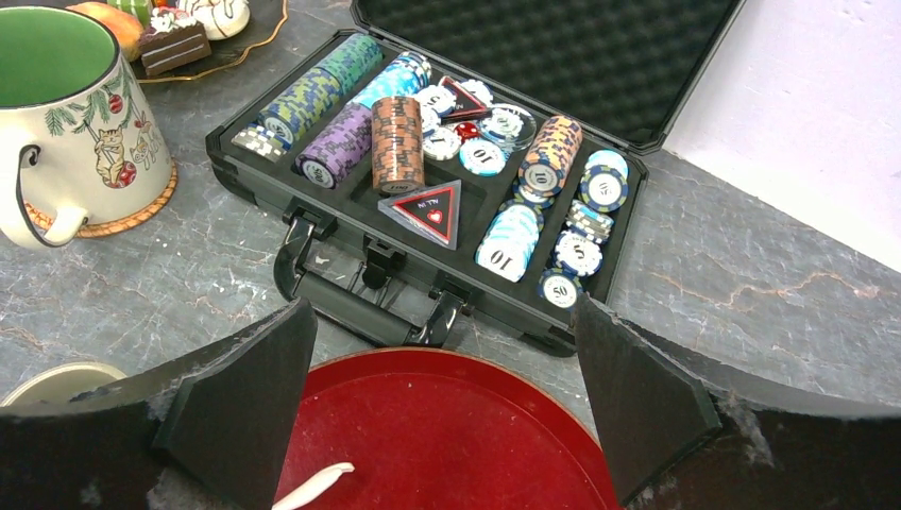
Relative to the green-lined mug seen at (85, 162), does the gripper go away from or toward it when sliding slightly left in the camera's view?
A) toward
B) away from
A) toward
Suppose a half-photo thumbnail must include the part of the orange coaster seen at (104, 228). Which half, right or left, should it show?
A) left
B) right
A) left
